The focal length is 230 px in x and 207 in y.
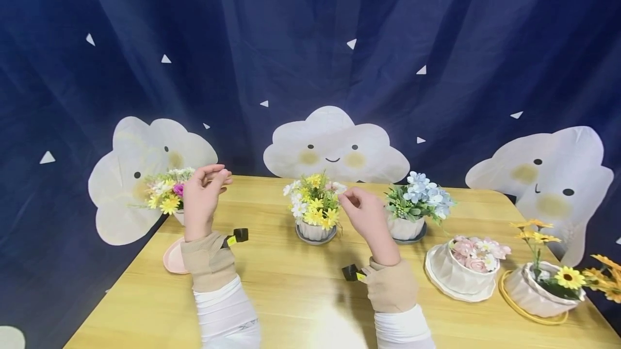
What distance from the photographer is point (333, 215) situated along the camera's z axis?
483 millimetres

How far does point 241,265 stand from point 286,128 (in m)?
0.417

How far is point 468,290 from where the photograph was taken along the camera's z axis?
455 millimetres

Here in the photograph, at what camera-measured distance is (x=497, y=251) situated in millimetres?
428

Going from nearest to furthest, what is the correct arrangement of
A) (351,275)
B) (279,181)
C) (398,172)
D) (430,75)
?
1. (351,275)
2. (430,75)
3. (398,172)
4. (279,181)

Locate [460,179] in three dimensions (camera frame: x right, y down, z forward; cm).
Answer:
(45.6, 1.9, 70.2)

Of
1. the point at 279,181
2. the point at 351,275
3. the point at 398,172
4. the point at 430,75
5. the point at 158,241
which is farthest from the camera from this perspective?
the point at 279,181

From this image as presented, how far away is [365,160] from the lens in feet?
2.333

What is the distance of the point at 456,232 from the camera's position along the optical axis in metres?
0.593

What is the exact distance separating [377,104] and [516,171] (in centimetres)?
46.7

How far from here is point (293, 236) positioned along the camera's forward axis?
0.592m

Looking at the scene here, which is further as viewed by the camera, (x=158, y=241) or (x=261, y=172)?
(x=261, y=172)

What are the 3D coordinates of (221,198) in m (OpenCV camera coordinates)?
(-0.301, 0.091, 0.748)

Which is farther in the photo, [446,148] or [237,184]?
[237,184]

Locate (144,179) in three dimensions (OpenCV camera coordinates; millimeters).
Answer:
(-426, 15, 575)

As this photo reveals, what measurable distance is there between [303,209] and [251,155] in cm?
35.8

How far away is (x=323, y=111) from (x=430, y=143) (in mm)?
315

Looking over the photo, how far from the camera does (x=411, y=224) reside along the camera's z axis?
0.547 metres

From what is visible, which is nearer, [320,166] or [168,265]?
[168,265]

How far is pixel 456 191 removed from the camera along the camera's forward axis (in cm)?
72.4

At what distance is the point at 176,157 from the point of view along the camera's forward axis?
0.699 metres

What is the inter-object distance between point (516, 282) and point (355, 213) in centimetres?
37.2

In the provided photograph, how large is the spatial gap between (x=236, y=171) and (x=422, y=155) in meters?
0.612
